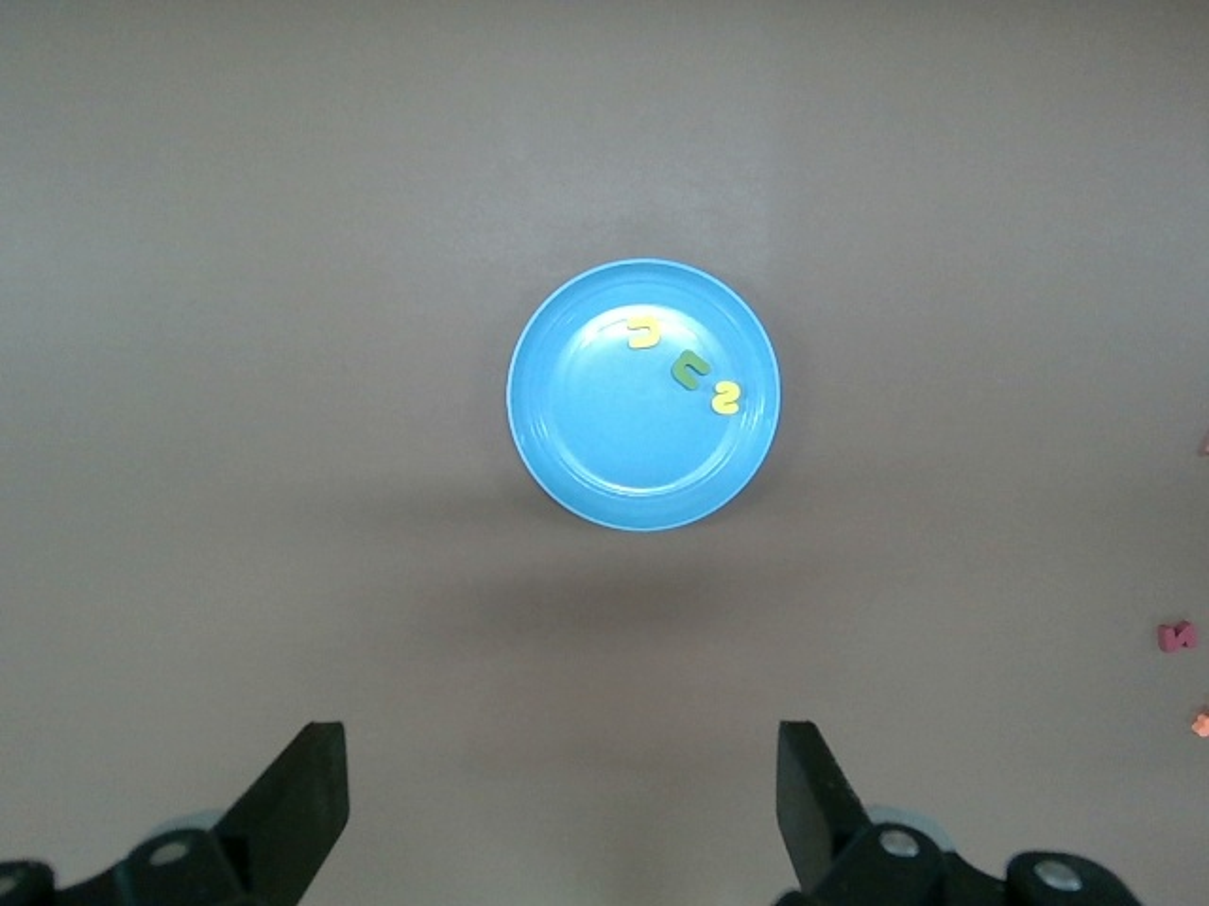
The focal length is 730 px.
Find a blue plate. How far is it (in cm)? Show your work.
Pixel: (601, 438)
Edges: (507, 395), (781, 395)
Apparent size = 781 - 507 = 274 px
Physical size ≈ 19.9 cm
Distance = focal length * physical size / apparent size = 730 * 19.9 / 274 = 53.0 cm
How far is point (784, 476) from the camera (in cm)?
56.4
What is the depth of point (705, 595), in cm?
57.8
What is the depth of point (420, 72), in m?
0.516
